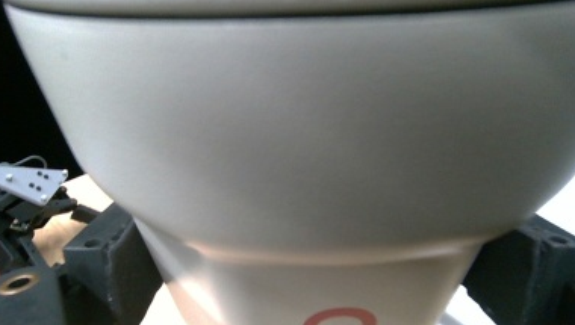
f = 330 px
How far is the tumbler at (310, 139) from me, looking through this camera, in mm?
42 millimetres.

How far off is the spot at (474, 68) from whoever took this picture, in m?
0.039 metres.

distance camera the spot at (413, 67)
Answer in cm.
3.8 centimetres.

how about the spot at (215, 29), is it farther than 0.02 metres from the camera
Yes.

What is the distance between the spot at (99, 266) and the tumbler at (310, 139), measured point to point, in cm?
5.2 centimetres.

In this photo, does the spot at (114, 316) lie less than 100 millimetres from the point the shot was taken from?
Yes.

